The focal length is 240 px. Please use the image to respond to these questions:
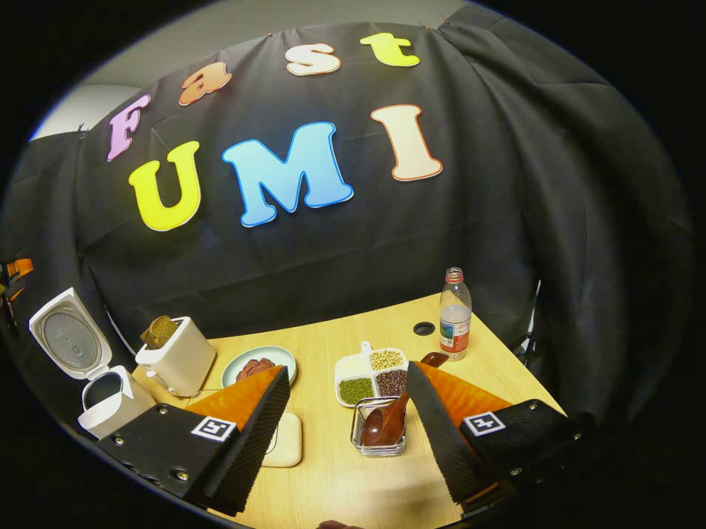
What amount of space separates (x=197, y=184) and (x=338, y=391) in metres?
0.77

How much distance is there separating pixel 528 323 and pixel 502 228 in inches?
17.31

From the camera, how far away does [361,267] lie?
76.3 cm

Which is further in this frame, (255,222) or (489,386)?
(255,222)

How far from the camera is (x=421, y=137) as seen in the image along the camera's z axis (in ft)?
2.14

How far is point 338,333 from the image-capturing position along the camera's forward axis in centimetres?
61.5

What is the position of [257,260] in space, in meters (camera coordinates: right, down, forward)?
(-0.305, -0.016, 0.716)

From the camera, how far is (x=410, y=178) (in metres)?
0.69

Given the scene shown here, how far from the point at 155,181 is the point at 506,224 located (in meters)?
1.23

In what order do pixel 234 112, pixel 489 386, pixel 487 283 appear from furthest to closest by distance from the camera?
pixel 487 283 > pixel 234 112 > pixel 489 386

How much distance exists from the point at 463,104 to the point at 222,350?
1.24 metres

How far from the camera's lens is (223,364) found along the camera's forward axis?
550 mm

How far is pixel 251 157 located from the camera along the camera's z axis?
0.62 m

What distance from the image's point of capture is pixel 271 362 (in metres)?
0.52

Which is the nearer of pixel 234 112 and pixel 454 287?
pixel 454 287

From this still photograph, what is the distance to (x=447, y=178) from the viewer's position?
27.41 inches

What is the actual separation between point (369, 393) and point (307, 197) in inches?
24.03

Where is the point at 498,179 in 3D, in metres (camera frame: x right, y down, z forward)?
(0.501, -0.330, 0.653)

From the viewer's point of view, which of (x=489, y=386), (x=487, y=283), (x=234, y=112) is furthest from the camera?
(x=487, y=283)

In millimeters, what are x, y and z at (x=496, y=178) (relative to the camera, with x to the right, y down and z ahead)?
(489, -334, 654)

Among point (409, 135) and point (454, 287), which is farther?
point (409, 135)

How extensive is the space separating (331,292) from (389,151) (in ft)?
1.81

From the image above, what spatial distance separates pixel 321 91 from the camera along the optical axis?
1.898 feet
